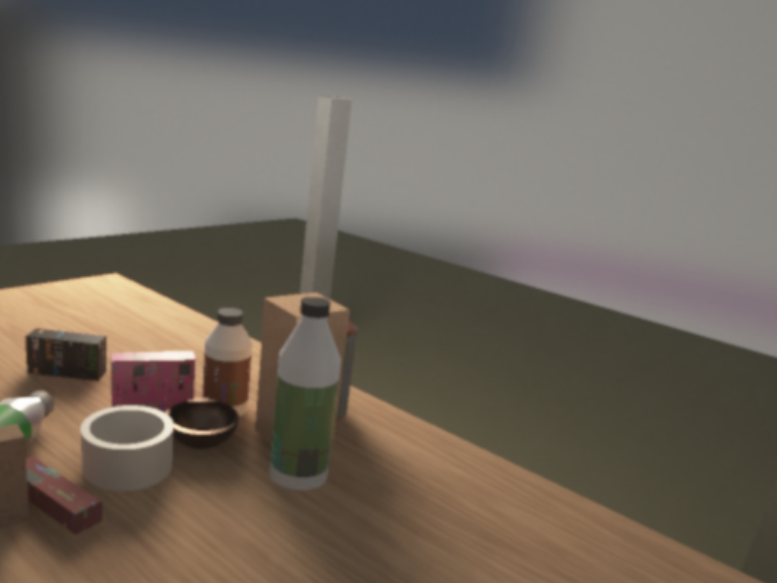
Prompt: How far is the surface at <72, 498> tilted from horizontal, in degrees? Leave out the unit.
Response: 0

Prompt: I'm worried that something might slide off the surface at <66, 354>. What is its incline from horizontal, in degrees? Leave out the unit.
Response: 90

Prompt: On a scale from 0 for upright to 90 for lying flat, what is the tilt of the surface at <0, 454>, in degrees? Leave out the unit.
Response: 0

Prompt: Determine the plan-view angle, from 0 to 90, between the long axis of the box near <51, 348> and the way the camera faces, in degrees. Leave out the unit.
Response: 85

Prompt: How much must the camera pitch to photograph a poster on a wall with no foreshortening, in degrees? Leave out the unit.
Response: 16

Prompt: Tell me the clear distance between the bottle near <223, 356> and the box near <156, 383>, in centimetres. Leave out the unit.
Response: 1.2

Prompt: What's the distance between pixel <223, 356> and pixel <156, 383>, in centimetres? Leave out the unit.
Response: 8.8

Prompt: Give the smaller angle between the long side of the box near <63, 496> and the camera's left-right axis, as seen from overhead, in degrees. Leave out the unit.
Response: 31

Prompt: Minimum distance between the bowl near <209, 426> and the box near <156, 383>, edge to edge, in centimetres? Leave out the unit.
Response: 2.6

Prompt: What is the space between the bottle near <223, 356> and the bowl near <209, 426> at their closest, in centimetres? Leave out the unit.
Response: 2.1

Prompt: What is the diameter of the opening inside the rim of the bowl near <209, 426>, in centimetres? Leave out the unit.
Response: 7.7

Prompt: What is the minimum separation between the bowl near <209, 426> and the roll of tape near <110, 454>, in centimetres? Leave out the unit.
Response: 0.7

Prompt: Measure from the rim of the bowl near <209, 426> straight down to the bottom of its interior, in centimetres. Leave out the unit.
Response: 2.9

